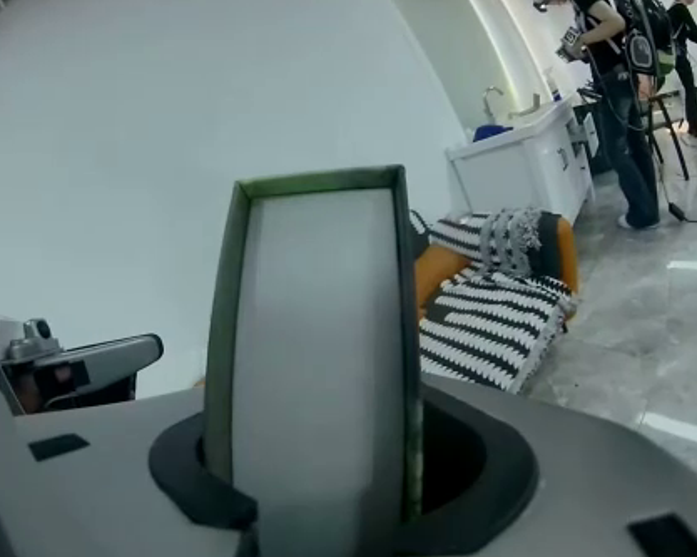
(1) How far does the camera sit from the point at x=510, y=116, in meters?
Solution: 1.432 m.
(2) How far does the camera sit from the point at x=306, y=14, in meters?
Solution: 0.802 m.
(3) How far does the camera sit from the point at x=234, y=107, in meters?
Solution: 0.773 m.
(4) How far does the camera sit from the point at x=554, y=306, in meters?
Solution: 0.640 m.
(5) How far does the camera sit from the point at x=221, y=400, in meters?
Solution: 0.073 m.
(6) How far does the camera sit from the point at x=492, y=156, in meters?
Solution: 1.067 m.
